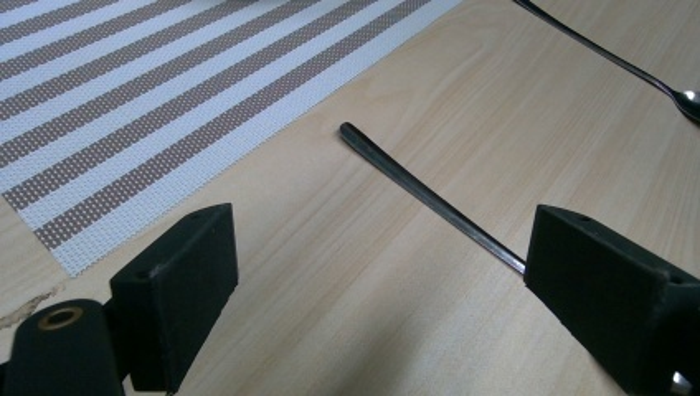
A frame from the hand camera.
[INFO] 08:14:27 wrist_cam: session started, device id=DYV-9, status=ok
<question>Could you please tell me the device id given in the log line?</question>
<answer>DYV-9</answer>
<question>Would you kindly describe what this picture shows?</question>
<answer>Two black gripper fingers are seen over a light wood-grain surface with a striped woven mat and slender, shiny metal utensils lying on it.</answer>
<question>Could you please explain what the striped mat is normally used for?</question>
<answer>A mat like this is normally placed under dishes to protect the table.</answer>
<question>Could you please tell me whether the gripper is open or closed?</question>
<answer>It is open.</answer>
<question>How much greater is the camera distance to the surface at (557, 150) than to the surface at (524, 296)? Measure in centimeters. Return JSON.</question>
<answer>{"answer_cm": 4.5}</answer>
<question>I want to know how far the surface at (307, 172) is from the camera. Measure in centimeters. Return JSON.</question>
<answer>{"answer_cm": 16.6}</answer>
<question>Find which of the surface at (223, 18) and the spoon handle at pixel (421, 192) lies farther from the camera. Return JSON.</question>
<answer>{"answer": "surface at (223, 18)"}</answer>
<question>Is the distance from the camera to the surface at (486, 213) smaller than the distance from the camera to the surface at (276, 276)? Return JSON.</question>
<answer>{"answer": false}</answer>
